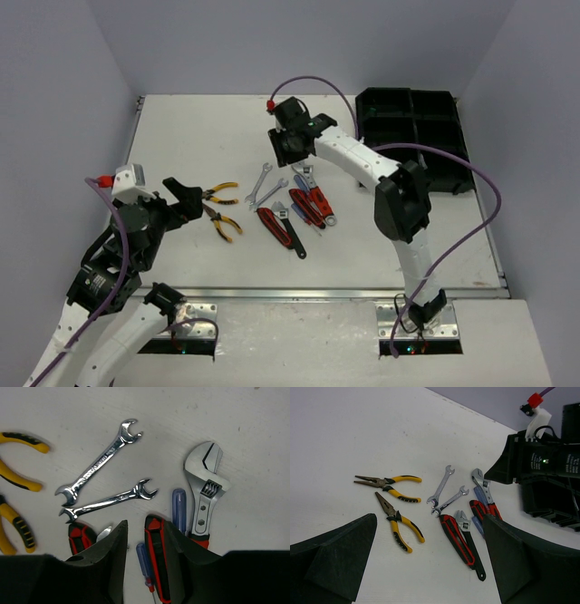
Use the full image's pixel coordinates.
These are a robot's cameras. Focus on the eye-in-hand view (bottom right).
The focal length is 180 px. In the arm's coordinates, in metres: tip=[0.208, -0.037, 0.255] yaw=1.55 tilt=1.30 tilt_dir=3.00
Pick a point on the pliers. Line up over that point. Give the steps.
Pliers: pixel (395, 525)
Where the gripper would land: (384, 549)
Error right in the picture ≈ 0.018 m
Error up in the picture ≈ 0.053 m
Picture right, in the arm's axes = (cos(yaw), sin(yaw)) = (cos(1.55), sin(1.55)) = (0.021, 1.000)
Picture up, in the arm's axes = (-sin(yaw), cos(yaw)) = (-1.000, 0.021)
Move = error right × picture right + error up × picture up = 0.018 × (0.021, 1.000) + 0.053 × (-1.000, 0.021) = (-0.053, 0.019) m
New position = tip + move = (0.208, -0.037) + (-0.053, 0.019) = (0.155, -0.018) m
Length of the move = √((-0.053)² + 0.019²) = 0.056 m
Lined up already (within 0.02 m)? 0.056 ≥ 0.02, so no
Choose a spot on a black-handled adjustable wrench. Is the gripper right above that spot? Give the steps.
Black-handled adjustable wrench: pixel (470, 543)
Where the gripper would land: (384, 549)
Error right in the picture ≈ 0.218 m
Error up in the picture ≈ 0.027 m
Picture right, in the arm's axes = (cos(yaw), sin(yaw)) = (cos(1.55), sin(1.55)) = (0.021, 1.000)
Picture up, in the arm's axes = (-sin(yaw), cos(yaw)) = (-1.000, 0.021)
Move = error right × picture right + error up × picture up = 0.218 × (0.021, 1.000) + 0.027 × (-1.000, 0.021) = (-0.022, 0.219) m
New position = tip + move = (0.208, -0.037) + (-0.022, 0.219) = (0.186, 0.182) m
Length of the move = √((-0.022)² + 0.219²) = 0.220 m
Lined up (within 0.02 m)? 0.220 ≥ 0.02, so no
